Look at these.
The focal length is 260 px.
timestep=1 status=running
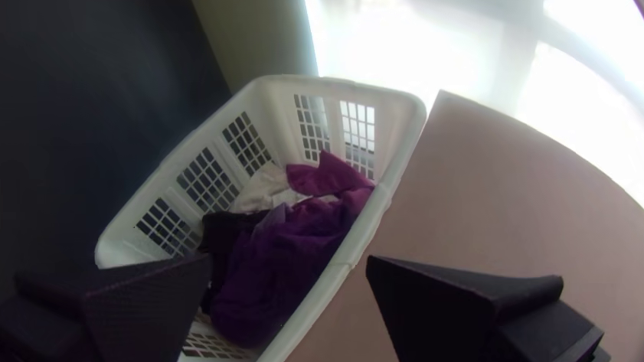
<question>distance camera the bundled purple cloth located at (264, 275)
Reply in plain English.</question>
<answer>It's about 0.351 m away.</answer>
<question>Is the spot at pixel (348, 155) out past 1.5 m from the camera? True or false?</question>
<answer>false</answer>
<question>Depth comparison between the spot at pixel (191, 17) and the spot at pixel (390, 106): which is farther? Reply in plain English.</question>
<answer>The spot at pixel (191, 17) is the more distant one.</answer>
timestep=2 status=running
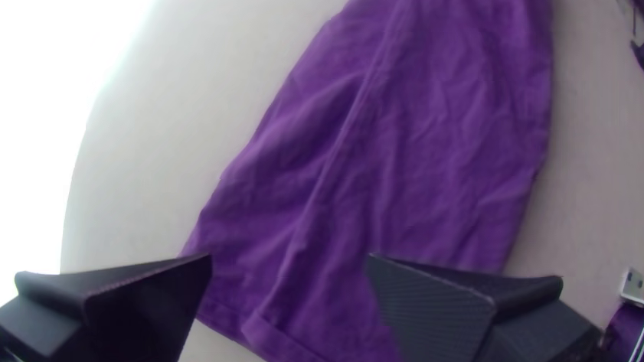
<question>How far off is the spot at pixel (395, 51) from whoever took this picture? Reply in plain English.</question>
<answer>Estimated at 0.151 m.</answer>
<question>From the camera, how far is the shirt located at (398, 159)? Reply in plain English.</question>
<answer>0.150 m, roughly.</answer>
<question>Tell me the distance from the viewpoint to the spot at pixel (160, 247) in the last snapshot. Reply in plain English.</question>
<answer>0.190 m.</answer>
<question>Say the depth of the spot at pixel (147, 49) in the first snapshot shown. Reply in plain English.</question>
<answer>It's about 0.748 m away.</answer>
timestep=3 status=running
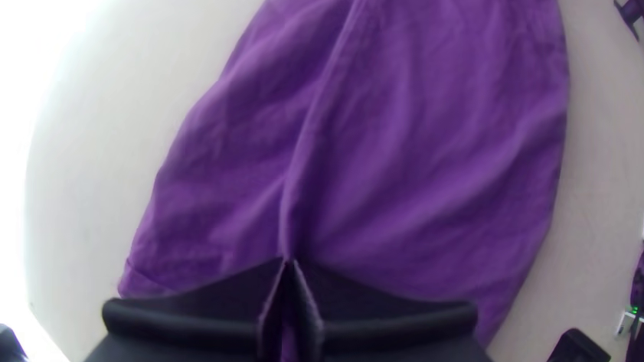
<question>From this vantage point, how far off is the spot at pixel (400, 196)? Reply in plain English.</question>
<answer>The camera is 0.109 m from the spot at pixel (400, 196).</answer>
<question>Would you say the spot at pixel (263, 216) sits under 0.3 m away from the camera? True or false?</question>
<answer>true</answer>
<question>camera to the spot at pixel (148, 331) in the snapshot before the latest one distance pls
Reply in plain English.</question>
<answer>Around 0.053 m.</answer>
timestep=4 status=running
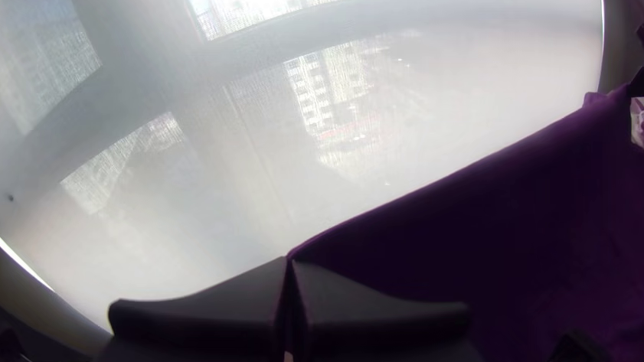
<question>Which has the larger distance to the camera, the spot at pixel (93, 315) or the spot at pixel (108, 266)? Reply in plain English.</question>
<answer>I'd go with the spot at pixel (93, 315).</answer>
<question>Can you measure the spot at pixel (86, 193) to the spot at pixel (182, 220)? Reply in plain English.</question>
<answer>It comes to 0.161 m.</answer>
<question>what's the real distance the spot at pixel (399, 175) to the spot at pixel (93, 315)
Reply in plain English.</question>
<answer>My estimate is 0.800 m.</answer>
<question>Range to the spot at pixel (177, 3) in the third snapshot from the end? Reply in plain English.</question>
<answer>Roughly 0.245 m.</answer>
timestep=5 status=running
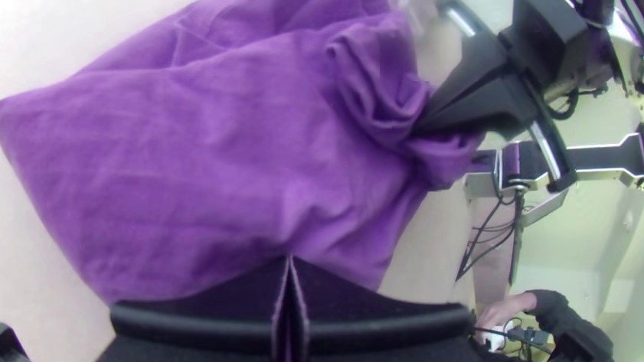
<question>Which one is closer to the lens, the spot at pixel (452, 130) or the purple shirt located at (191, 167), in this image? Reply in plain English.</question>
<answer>the purple shirt located at (191, 167)</answer>
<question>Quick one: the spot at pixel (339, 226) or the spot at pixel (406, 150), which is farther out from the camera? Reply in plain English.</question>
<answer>Farther: the spot at pixel (406, 150)</answer>
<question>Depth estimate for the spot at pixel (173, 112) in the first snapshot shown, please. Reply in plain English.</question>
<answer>It's roughly 0.937 m from the lens.</answer>
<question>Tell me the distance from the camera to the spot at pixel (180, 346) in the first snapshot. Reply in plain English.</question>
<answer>Roughly 0.070 m from the viewpoint.</answer>
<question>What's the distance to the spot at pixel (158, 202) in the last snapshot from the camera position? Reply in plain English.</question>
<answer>About 0.080 m from the camera.</answer>
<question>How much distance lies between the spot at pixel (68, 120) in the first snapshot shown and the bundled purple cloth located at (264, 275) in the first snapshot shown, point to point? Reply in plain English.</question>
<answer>I get 0.864 m.</answer>
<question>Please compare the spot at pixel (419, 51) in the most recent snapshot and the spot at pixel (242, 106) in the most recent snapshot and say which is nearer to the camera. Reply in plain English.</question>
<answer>The closer one is the spot at pixel (242, 106) in the most recent snapshot.</answer>
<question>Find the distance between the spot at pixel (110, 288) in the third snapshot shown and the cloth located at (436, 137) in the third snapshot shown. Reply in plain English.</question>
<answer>~0.221 m</answer>
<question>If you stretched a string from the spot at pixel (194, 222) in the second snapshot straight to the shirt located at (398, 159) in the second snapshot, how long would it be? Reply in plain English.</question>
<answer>Approximately 0.153 m.</answer>
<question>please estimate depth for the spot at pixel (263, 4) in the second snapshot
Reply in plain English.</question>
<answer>0.206 m.</answer>
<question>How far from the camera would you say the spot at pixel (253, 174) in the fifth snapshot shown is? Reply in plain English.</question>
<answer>I'd estimate 0.102 m.</answer>
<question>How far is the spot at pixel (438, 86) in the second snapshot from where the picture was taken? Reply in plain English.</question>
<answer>About 0.144 m.</answer>
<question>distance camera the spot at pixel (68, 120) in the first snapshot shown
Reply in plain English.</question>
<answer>The depth is 0.562 m.</answer>
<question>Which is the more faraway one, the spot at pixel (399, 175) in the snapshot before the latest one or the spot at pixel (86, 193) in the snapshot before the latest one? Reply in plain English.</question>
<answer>The spot at pixel (399, 175) in the snapshot before the latest one is deeper.</answer>
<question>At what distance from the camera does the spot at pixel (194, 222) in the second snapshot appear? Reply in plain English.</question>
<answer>About 0.185 m.</answer>
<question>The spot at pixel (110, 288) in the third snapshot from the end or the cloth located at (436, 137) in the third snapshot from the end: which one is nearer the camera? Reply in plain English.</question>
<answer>Should be the cloth located at (436, 137) in the third snapshot from the end.</answer>
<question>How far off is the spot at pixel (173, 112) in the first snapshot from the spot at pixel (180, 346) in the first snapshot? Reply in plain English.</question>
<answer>They're about 1.087 m apart.</answer>
